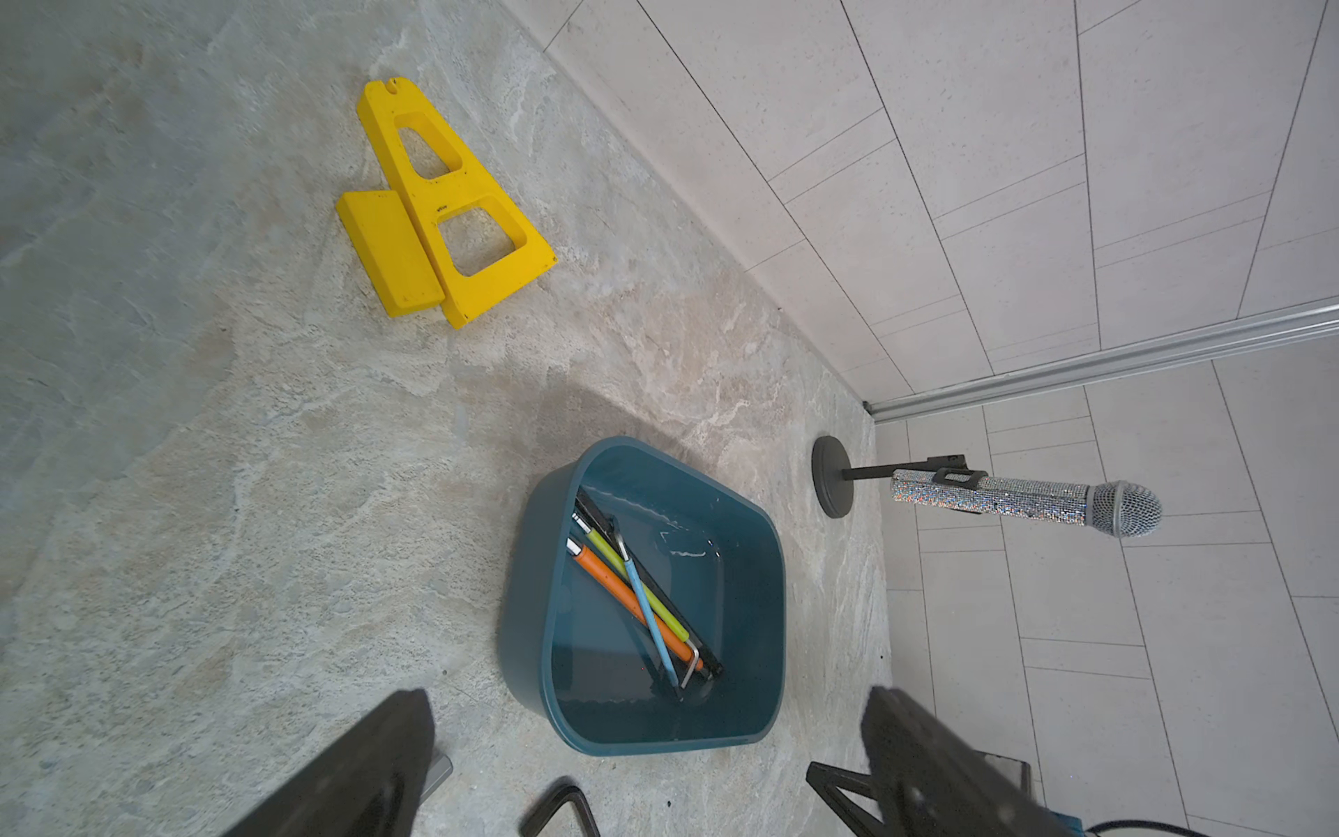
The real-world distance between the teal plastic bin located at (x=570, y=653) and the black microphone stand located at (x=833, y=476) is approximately 484 millimeters.
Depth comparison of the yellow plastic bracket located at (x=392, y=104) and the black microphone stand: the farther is the black microphone stand.
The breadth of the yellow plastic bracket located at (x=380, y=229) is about 31 millimeters.
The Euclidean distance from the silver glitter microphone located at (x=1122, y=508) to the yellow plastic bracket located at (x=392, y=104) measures 625 millimeters.
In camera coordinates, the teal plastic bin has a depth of 304 millimeters.
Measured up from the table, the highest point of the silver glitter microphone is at 304 millimeters.
